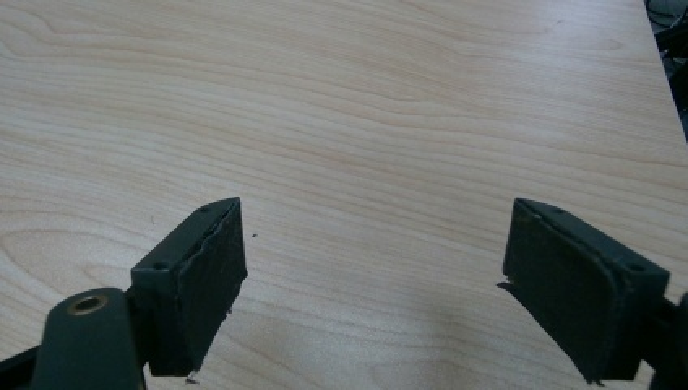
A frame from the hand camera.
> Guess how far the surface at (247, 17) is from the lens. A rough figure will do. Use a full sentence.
The surface at (247, 17) is at a depth of 222 mm.
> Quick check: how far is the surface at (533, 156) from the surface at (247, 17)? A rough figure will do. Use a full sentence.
Measured point to point, the surface at (533, 156) and the surface at (247, 17) are 186 mm apart.
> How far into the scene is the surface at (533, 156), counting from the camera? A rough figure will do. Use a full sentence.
The surface at (533, 156) is at a depth of 161 mm.
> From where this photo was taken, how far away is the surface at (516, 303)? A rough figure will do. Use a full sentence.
The z-distance from the camera to the surface at (516, 303) is 124 mm.
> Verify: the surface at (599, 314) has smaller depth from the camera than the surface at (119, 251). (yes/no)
yes
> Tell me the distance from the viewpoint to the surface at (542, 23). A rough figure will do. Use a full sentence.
The range from the camera to the surface at (542, 23) is 224 mm.
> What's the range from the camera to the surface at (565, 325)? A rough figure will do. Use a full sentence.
Looking through the camera, the surface at (565, 325) is about 74 mm away.
